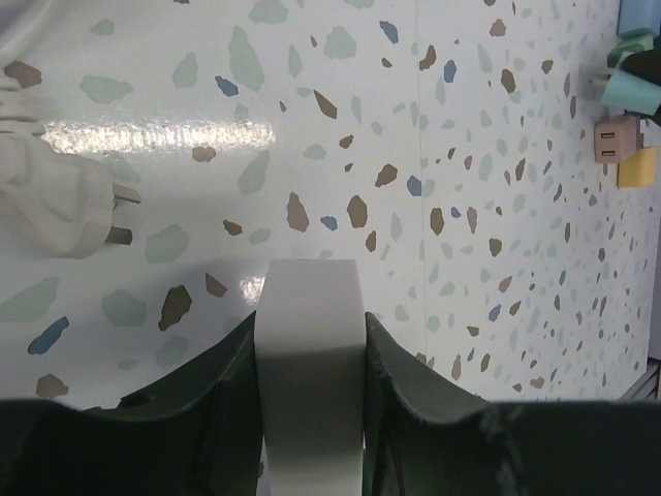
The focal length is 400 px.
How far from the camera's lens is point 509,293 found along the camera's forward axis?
34.7 cm

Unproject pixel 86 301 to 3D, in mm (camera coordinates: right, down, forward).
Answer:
(-98, 19, 155)

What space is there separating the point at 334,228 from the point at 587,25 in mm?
340

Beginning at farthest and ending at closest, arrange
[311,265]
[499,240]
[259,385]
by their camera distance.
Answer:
[499,240] → [311,265] → [259,385]

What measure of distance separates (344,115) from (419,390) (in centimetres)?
17.3

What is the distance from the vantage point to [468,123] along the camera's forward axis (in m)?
0.283

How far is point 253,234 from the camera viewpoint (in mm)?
195

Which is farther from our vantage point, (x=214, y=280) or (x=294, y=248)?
(x=294, y=248)

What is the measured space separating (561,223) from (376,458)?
1.223ft

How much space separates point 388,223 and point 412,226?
21 millimetres

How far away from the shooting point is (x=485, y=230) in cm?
31.3

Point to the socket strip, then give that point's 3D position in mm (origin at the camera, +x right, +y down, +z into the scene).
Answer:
[310,341], at (-7, 24, 108)

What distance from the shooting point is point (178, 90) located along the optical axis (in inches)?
6.54

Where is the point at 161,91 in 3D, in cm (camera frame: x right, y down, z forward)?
(-7.1, -6.5, 16.2)

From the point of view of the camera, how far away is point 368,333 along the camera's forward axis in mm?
116

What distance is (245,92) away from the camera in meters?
0.184

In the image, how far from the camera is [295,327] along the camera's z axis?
0.109 metres
